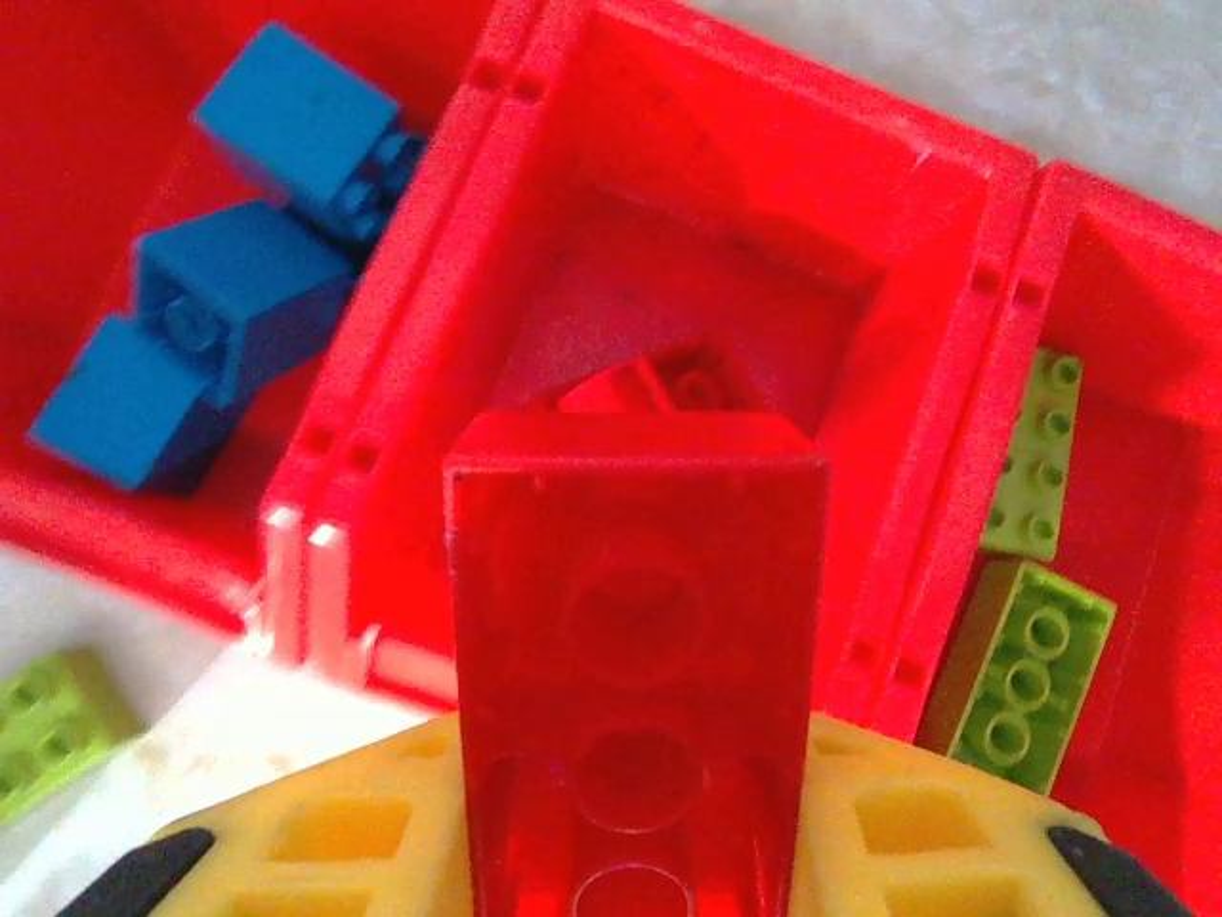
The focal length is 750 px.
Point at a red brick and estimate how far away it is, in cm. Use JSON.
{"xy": [640, 631], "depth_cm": 6.1}
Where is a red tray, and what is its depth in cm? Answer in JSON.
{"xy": [115, 516], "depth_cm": 18.2}
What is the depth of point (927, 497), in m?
0.162
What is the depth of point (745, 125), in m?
0.186
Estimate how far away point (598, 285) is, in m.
0.238
